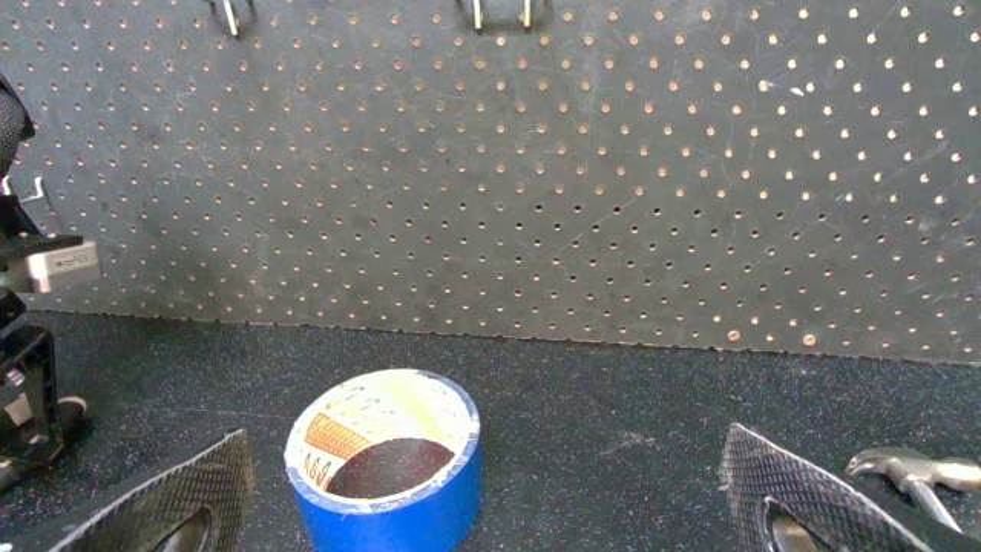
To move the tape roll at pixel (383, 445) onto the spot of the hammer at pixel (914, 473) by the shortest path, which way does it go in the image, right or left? Right
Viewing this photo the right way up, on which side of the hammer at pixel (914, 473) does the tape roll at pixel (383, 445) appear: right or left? Left
